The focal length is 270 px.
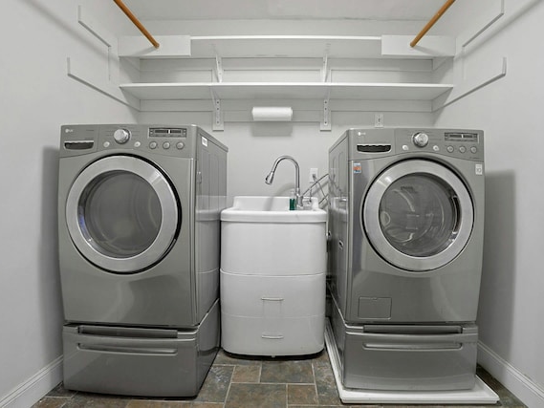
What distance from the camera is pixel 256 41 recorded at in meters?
1.85

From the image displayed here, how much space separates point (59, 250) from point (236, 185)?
1163 mm

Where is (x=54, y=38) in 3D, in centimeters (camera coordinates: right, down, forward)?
(-105, -80, 138)

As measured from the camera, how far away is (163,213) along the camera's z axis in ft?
4.01

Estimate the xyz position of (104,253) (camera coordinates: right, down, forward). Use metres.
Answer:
(-0.75, 0.22, 1.27)

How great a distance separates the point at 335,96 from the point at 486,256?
1422 millimetres

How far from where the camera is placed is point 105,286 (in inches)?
49.7

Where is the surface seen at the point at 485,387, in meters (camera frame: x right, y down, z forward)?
(0.99, 0.85, 1.23)

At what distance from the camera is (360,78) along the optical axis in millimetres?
2096

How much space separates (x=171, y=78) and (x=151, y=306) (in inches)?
68.3

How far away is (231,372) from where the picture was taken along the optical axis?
1.44 m

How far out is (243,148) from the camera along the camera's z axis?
214 centimetres

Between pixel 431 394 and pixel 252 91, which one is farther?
pixel 252 91

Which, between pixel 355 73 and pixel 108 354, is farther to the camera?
pixel 355 73

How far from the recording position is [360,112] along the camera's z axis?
2087mm

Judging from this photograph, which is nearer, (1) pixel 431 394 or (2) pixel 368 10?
(1) pixel 431 394

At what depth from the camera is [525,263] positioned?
1186 millimetres

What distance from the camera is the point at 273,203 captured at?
80.0 inches

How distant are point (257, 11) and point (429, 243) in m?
1.94

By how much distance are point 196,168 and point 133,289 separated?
24.1 inches

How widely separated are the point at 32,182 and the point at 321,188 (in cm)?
167
